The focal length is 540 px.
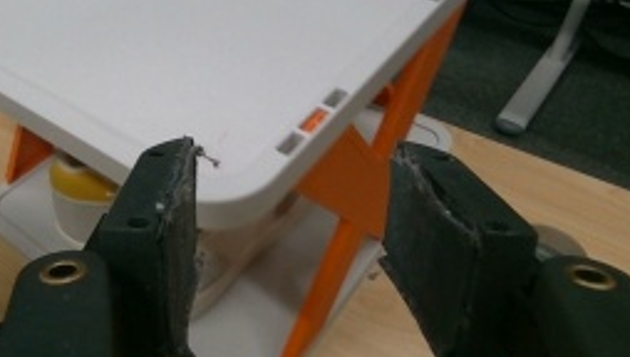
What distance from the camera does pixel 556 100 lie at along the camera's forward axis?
4.872 feet

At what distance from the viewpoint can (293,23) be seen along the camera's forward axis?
21.5 cm

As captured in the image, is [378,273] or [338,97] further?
[378,273]

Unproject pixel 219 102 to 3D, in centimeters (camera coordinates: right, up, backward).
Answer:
(-3.2, 2.5, -17.9)

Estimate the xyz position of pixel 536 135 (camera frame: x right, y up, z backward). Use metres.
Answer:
(0.537, 0.108, -1.391)

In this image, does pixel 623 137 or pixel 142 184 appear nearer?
pixel 142 184

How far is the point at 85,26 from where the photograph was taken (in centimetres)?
21.0

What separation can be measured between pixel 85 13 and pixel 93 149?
0.09 meters

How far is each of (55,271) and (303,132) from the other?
4.23 inches

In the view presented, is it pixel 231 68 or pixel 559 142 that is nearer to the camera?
pixel 231 68

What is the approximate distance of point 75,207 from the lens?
0.936 ft

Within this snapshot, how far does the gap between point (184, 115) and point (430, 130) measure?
271mm

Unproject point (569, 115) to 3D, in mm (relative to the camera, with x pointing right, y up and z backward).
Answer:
(637, 162, -1445)

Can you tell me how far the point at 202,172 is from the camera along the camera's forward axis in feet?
0.50

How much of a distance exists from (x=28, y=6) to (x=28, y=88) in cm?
6.7

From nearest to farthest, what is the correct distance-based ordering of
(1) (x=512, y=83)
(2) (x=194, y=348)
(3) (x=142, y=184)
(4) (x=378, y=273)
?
(3) (x=142, y=184)
(2) (x=194, y=348)
(4) (x=378, y=273)
(1) (x=512, y=83)

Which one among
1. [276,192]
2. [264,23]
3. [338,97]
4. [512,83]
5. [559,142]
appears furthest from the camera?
[512,83]

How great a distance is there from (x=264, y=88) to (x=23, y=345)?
14.1 cm

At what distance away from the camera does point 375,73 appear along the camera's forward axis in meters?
0.19

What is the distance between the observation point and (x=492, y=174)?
1.313ft

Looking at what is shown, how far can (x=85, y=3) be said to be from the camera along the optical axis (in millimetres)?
221

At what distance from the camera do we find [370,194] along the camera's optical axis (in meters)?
0.26

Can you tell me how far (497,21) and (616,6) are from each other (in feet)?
1.26
